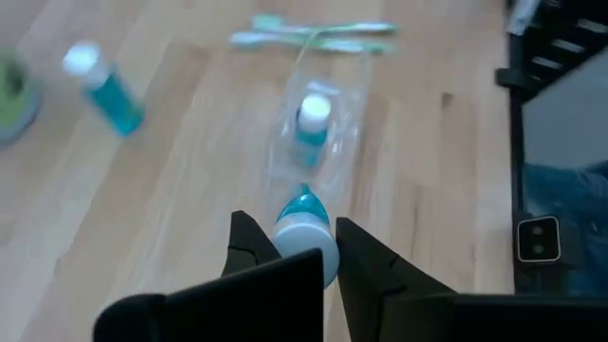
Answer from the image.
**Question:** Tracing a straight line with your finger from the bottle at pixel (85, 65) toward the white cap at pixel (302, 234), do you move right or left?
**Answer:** right

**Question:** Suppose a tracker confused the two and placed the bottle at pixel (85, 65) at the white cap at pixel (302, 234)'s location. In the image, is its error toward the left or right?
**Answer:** right

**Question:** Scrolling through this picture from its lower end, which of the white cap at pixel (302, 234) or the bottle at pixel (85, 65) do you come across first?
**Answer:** the white cap

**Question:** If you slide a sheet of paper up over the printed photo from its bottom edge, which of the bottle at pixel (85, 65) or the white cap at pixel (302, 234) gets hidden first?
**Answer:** the white cap

